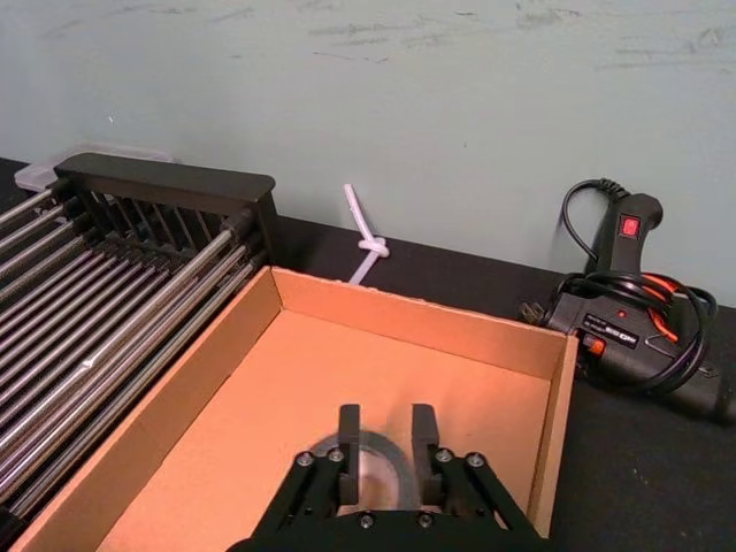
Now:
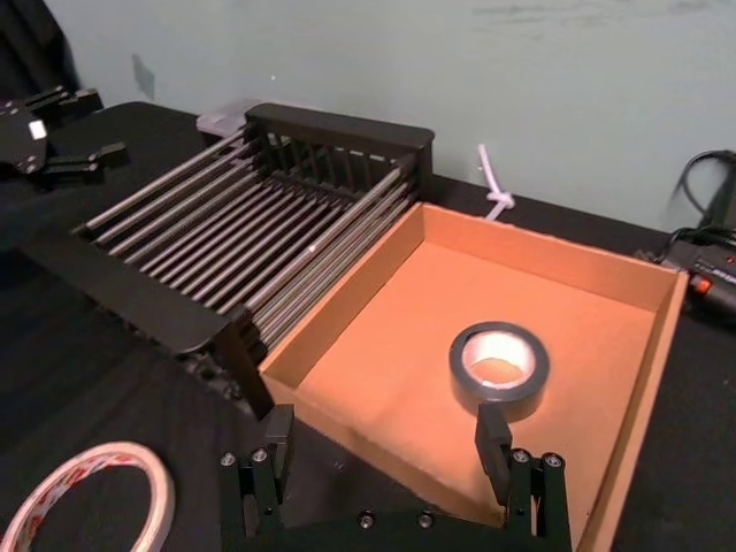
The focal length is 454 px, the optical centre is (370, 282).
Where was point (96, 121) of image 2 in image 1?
out of view
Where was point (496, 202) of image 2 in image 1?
[368, 251]
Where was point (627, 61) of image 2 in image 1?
[484, 86]
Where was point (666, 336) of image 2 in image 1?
[557, 432]
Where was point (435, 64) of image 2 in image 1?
[279, 97]
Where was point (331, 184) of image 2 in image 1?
[173, 246]
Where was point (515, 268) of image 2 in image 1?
[389, 336]
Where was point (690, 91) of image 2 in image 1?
[556, 117]
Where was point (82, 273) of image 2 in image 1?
out of view
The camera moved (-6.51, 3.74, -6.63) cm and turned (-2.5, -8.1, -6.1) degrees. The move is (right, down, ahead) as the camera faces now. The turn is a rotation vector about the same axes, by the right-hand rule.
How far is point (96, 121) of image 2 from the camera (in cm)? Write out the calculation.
Same point in image 1: out of view, so can't triangulate
Depth by eye ≈ 78.0 cm
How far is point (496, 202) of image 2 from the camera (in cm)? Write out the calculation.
Same point in image 1: (368, 251)
Lens distortion: small
Without the rotation = (368, 251) rotated by (2.5, 8.1, 6.1) degrees = (437, 234)
Disparity in x = 437 - 496 = -59 px
Pixels from centre = 437 - 370 = 67 px
Depth = (focal length × move right - pixels from centre × move ahead) / disparity = (454 × (-6.51) - 67 × (-6.63)) / (-59) = (-2955.54 - (-444.21)) / (-59) = -2511.33 / (-59) = 42.6 cm
